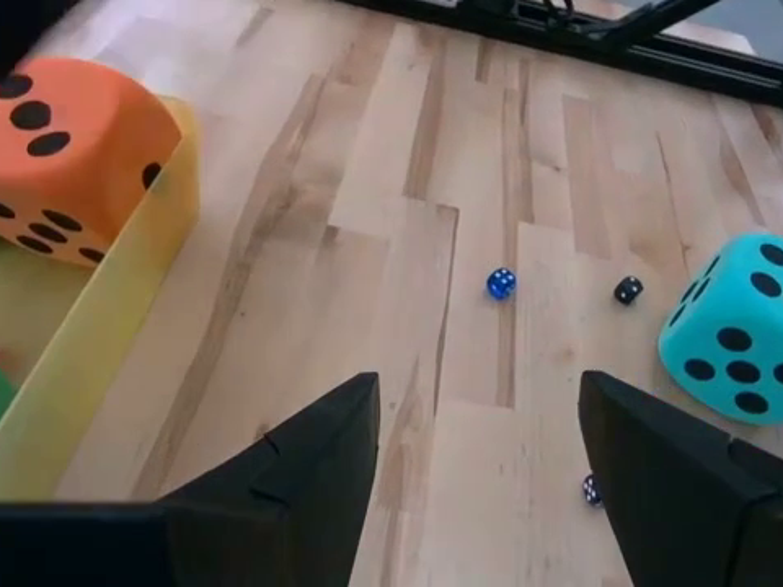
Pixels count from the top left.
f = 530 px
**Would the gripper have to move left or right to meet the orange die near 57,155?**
For the orange die near 57,155, it's left.

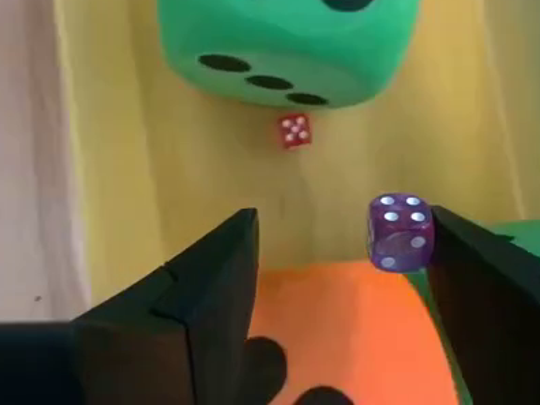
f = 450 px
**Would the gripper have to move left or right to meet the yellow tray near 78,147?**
For the yellow tray, it's left.

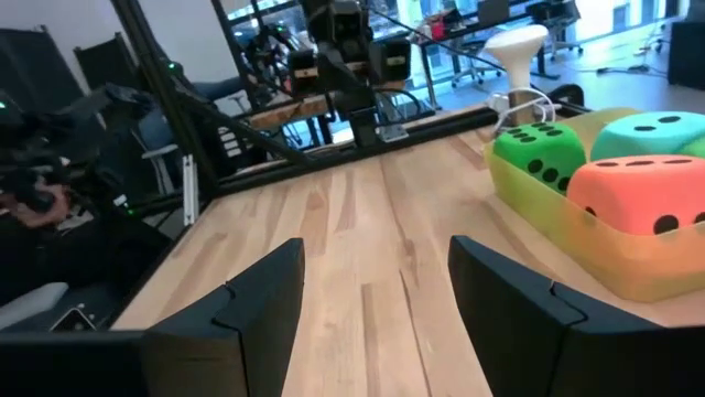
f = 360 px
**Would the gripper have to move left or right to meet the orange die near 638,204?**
For the orange die near 638,204, it's right.

